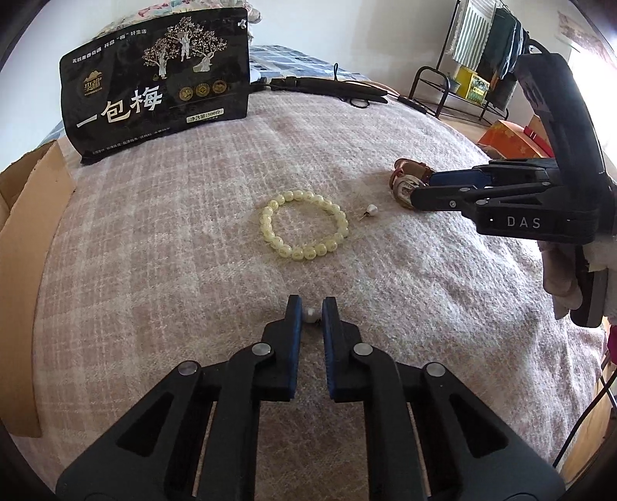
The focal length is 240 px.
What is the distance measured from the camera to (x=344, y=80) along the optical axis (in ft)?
1.470

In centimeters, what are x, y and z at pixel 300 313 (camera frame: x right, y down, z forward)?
(-0.4, 3.1, 10.2)

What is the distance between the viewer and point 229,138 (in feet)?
0.729

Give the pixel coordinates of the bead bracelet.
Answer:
(304,224)

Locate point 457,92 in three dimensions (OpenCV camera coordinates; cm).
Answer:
(127.0, -129.6, 144.4)

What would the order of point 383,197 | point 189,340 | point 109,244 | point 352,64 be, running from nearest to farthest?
point 189,340 < point 109,244 < point 383,197 < point 352,64

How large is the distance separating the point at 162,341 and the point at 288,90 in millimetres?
399

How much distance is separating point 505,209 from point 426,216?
0.094 meters

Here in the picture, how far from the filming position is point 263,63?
0.601 metres

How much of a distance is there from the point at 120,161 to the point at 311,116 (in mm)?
241

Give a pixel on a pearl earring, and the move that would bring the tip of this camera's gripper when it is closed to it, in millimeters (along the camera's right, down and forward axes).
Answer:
(311, 315), offset (1, 2, -12)

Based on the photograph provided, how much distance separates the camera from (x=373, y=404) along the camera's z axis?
51 millimetres

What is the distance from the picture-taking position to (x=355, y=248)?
6.03 inches

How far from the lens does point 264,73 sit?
476 mm

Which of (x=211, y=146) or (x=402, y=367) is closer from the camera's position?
(x=402, y=367)

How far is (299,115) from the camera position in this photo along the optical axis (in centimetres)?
27.7

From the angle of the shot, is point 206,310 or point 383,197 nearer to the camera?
point 206,310

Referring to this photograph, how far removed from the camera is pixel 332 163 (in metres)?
0.212

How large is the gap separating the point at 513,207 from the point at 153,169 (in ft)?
0.893
